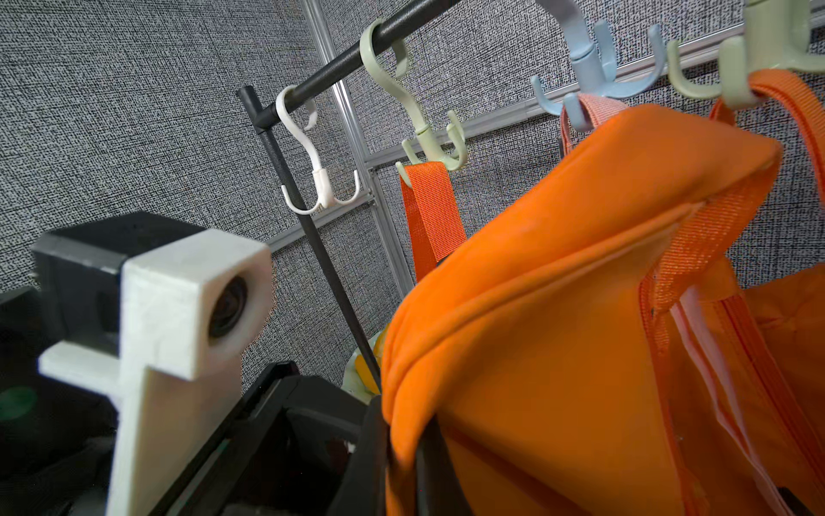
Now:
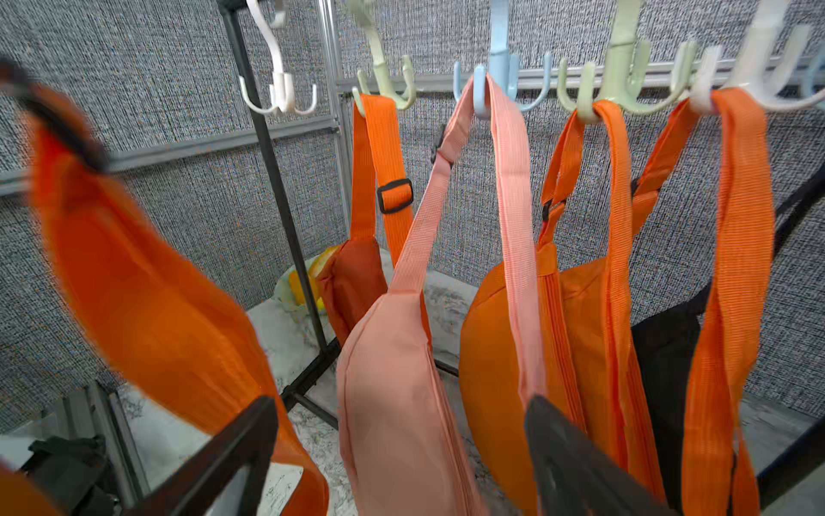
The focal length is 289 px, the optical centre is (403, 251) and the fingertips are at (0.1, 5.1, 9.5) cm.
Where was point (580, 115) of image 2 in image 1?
[730, 103]
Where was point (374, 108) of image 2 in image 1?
[422, 176]
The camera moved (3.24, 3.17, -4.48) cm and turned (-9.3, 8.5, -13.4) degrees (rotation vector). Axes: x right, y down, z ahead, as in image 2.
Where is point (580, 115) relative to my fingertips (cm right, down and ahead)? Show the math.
Match in image 1: (730, 103)
Lens distortion: small
Corrected for the turn = (730, 103) rotated by (9.3, -8.5, 13.4) degrees = (691, 139)
Shift in x = 691 - 580 = 111 px
Pixels from centre = 691 - 403 = 288 px
Depth = (focal length * move right - pixels from centre * move ahead) / shift = (289 * 3.24 - 288 * (-4.48)) / 111 = (936.36 - (-1290.24)) / 111 = 2226.6 / 111 = 20.1 cm
Right of the camera ≈ 12.4 cm
Down from the camera ≈ -8.8 cm
Offset = (right, down, depth) - fingertips = (12.4, -8.8, 20.1) - (0.1, 5.1, 9.5) = (12.3, -13.9, 10.6) cm
Between the fingers? no
